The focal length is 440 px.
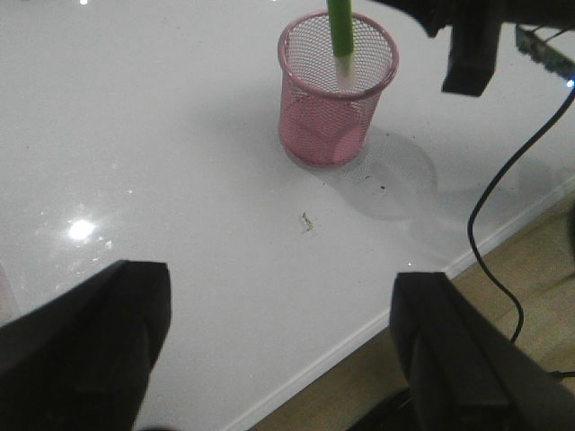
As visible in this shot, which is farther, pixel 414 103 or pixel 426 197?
pixel 414 103

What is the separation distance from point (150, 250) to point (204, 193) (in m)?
0.063

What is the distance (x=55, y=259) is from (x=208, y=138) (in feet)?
0.517

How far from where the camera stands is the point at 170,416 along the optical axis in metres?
0.295

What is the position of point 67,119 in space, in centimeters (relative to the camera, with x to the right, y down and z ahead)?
(-19.9, -6.8, 40.1)

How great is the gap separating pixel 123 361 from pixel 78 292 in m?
0.022

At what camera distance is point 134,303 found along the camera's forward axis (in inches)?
3.69

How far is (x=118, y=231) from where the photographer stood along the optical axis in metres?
0.354

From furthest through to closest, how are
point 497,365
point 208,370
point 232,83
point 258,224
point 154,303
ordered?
point 232,83
point 258,224
point 208,370
point 154,303
point 497,365

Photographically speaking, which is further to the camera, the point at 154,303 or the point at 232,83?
the point at 232,83

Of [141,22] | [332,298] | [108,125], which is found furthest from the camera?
[141,22]

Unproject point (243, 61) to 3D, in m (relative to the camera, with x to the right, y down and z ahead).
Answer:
(-0.045, -0.135, 0.445)

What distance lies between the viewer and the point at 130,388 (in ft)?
0.270

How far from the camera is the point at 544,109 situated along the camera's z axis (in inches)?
17.17

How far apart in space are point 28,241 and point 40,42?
21.7 centimetres

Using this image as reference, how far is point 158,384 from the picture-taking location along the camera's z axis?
30.3cm

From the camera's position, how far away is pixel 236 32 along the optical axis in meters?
0.463

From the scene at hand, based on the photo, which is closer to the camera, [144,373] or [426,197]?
[144,373]

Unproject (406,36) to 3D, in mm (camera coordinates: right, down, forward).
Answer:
(126, -170, 473)

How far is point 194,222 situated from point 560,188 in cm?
32.2

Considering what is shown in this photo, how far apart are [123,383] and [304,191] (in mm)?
306

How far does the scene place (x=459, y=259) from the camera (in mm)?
358

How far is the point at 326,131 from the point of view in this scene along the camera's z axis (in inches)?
13.61
